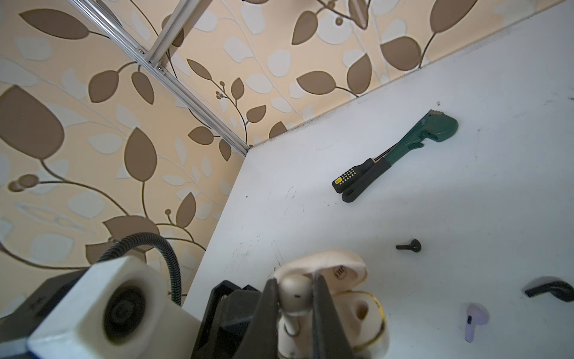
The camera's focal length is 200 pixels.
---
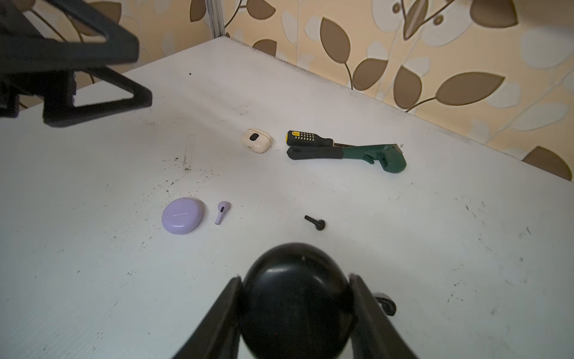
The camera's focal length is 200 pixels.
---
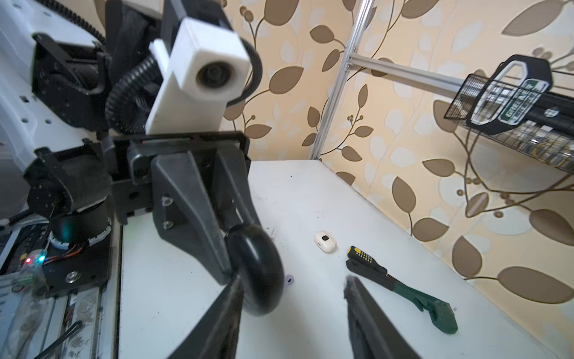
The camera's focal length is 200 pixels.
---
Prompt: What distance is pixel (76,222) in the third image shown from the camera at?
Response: around 11 inches

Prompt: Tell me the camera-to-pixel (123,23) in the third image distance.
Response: around 6 inches

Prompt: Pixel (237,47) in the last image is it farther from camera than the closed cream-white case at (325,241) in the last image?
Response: no

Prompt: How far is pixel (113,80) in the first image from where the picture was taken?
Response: around 23 inches

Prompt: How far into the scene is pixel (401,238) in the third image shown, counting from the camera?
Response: around 24 inches

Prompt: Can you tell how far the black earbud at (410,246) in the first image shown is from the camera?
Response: around 11 inches

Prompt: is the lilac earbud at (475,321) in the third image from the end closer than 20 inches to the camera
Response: yes

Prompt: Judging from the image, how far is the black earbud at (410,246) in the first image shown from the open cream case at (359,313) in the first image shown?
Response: around 9 inches

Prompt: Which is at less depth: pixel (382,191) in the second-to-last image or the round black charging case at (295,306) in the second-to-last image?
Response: the round black charging case at (295,306) in the second-to-last image

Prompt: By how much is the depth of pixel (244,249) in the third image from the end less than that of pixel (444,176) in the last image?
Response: 3 inches

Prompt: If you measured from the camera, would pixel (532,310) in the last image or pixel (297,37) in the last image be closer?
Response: pixel (532,310) in the last image

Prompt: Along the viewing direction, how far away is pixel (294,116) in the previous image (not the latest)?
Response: around 18 inches

